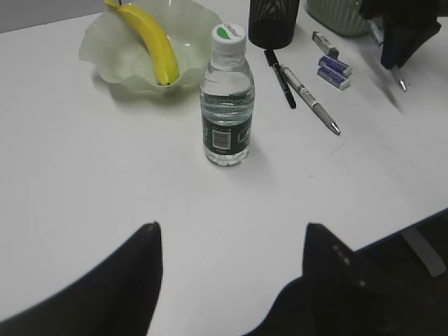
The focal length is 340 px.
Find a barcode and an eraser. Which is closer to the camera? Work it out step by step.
Barcode: at (221, 139), depth ≈ 38.4 cm
Eraser: at (334, 78), depth ≈ 51.4 cm
Depths: 38.4 < 51.4
Closer: barcode
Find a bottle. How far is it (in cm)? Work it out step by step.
Location: (227, 87)
Edges: (201, 94), (254, 94)
Size in pixels = 254 - 201 = 53 px
True size ≈ 5.5 cm
Depth = focal length * true size / size in pixels = 340 * 5.5 / 53 = 35.3 cm
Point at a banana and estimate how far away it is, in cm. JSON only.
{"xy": [147, 27], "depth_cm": 53.2}
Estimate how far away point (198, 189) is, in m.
0.40
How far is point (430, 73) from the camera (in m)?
0.54
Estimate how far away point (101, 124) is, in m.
0.47
